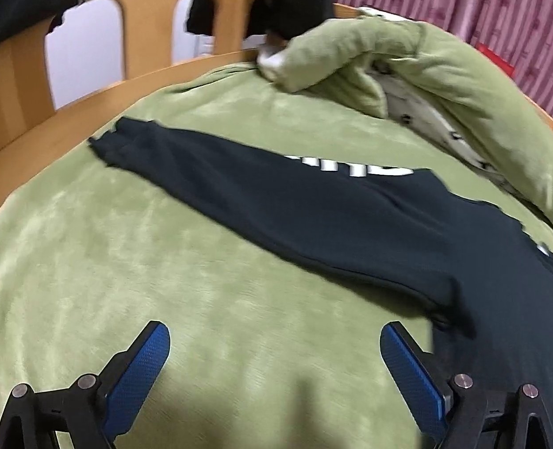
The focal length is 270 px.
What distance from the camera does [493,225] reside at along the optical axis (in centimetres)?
33.8

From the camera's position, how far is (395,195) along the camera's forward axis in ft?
1.022

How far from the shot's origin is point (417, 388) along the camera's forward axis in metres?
0.069

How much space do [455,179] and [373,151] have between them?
180mm

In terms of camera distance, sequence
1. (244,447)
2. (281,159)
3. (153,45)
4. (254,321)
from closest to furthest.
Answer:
(244,447) < (254,321) < (281,159) < (153,45)

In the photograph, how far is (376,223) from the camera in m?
0.266

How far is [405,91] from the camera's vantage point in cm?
52.5

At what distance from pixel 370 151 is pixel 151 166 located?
1.066 ft

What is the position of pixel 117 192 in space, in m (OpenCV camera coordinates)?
(-0.164, -0.036, 0.247)

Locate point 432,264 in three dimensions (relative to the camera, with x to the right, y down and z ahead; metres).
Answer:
(0.145, 0.034, 0.220)

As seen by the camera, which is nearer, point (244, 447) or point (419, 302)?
point (244, 447)

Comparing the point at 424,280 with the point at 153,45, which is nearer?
the point at 424,280

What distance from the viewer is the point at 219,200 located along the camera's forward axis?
25.9cm

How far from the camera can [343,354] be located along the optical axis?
178mm

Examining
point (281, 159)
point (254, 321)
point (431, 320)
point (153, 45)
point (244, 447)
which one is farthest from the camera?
point (153, 45)

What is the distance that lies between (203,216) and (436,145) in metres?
0.536

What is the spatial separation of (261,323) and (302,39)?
534 mm

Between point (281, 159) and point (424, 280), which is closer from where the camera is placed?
point (424, 280)

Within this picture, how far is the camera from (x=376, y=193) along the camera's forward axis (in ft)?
1.000

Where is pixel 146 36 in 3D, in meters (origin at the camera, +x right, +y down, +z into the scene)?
(-0.214, -0.321, 0.339)

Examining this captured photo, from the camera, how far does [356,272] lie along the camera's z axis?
0.706 feet

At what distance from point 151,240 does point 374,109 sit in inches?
20.78

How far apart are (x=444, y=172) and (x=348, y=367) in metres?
0.424
